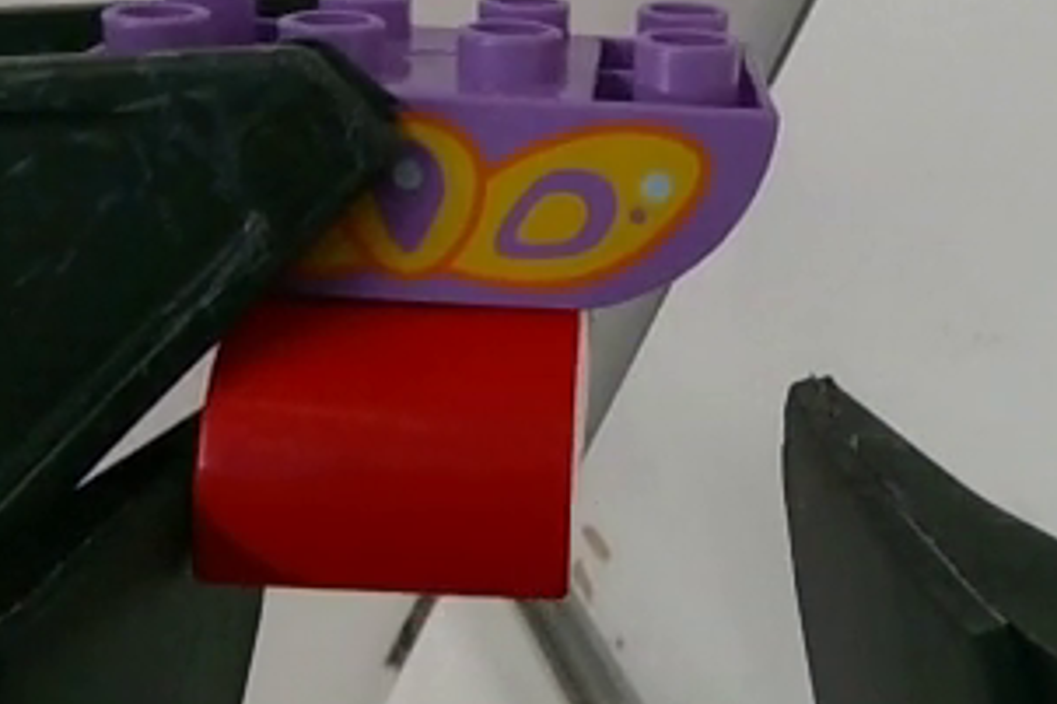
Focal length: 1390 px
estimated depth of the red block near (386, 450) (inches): 4.5
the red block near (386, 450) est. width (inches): 1.2
